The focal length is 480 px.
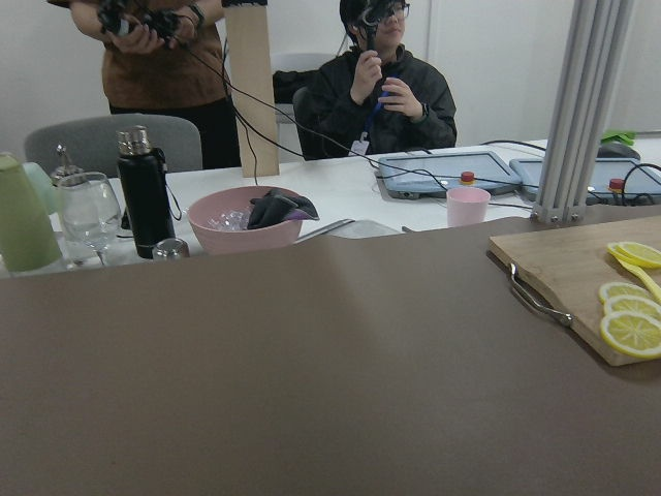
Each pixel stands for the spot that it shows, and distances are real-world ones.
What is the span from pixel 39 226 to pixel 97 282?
13.7 centimetres

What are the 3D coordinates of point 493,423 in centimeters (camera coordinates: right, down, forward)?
(13.1, 13.9, 38.7)

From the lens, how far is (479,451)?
1.193 feet

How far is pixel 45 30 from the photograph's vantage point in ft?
6.951

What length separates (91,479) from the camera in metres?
0.351

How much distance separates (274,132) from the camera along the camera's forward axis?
1.183 m

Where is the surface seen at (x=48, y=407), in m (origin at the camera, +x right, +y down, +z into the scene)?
(-0.245, 0.136, 0.415)

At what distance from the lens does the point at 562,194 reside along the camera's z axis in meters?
0.672

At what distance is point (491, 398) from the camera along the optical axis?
1.345ft

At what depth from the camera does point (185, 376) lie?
0.443m

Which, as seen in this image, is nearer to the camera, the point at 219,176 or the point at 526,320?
the point at 526,320

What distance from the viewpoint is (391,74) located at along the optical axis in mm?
1491

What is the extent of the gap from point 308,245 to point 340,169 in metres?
0.641

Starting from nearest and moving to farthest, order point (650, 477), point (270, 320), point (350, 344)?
point (650, 477) → point (350, 344) → point (270, 320)

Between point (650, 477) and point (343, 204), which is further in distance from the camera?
point (343, 204)

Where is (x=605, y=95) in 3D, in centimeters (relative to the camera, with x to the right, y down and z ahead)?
(35.3, -19.9, 61.5)

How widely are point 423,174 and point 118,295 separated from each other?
751mm

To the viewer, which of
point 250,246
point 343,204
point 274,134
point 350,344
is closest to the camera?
point 350,344

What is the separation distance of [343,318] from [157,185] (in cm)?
44.8

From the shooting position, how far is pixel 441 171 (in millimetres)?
1138

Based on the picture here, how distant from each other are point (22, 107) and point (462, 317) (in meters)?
2.451

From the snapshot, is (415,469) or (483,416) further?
(483,416)

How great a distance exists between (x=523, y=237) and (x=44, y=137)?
3.873ft
